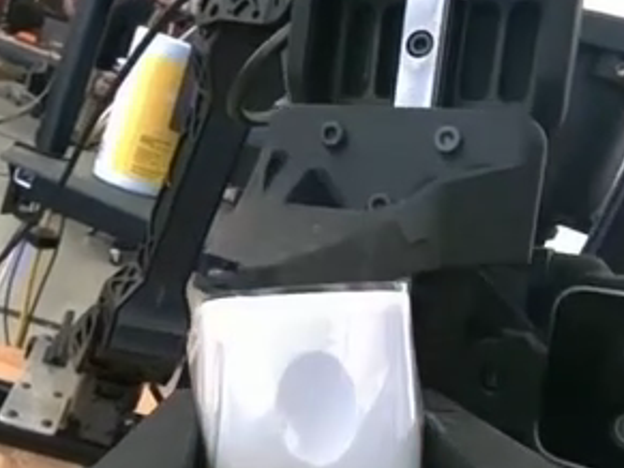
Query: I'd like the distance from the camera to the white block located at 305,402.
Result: ~0.087 m.
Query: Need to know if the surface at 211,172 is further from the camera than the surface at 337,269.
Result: Yes.
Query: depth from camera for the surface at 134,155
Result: ~0.927 m.
